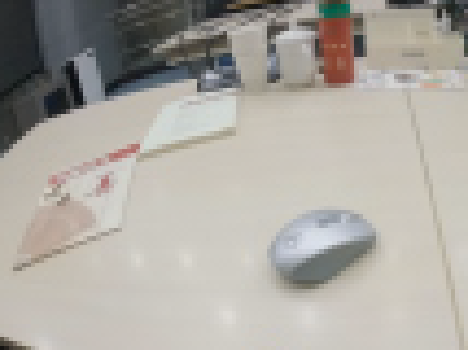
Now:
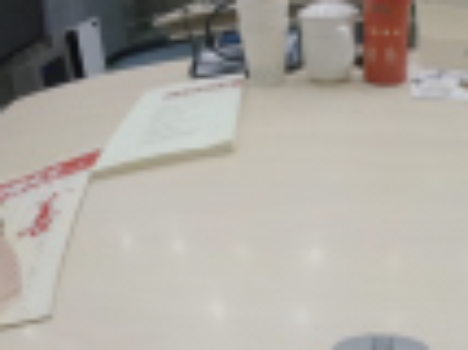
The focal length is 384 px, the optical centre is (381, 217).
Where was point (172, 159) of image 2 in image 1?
[195, 142]
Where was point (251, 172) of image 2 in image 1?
[247, 143]
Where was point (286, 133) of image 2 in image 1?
[269, 120]
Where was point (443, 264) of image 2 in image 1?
[355, 174]
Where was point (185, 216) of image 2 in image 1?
[207, 169]
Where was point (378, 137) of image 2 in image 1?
[328, 117]
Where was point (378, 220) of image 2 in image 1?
[321, 158]
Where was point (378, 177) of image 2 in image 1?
[324, 138]
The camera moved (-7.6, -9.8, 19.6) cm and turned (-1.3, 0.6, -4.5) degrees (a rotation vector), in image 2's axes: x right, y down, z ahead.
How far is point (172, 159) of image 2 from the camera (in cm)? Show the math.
Match in image 1: (195, 142)
Lens distortion: too large to triangulate
Depth ≈ 36.5 cm
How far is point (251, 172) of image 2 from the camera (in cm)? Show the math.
Match in image 1: (247, 143)
Lens distortion: too large to triangulate
Depth ≈ 35.2 cm
